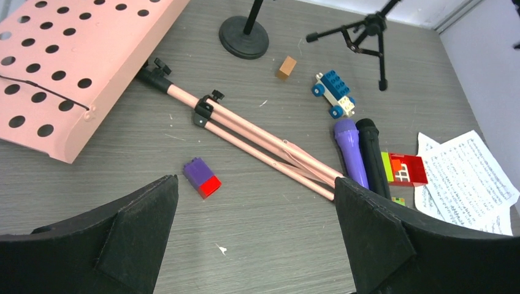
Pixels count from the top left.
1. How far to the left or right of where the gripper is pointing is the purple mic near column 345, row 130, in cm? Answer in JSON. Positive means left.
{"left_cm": -17.8}
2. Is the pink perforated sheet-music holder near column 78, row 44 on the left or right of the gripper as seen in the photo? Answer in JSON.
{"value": "left"}
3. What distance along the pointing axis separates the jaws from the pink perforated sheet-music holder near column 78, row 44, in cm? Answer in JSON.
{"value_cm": 31.4}
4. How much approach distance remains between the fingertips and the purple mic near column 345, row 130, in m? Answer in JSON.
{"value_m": 0.294}
